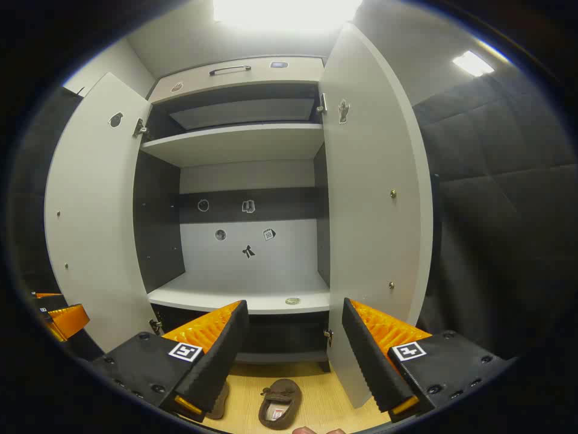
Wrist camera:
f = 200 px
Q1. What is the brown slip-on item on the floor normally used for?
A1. It is a shoe, normally worn to cover and protect the foot.

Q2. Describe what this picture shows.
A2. A wide-angle view shows a gripper with black and orange fingers in front of an open white cabinet with stickers inside, and brown shoes on the floor below.

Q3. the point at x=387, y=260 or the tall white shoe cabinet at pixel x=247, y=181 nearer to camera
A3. point at x=387, y=260

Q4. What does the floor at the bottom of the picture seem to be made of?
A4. The floor seems to be made of light wood or a wood-look laminate.

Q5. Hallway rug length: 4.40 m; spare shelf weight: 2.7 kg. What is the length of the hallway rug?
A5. The hallway rug is 4.40 m long.

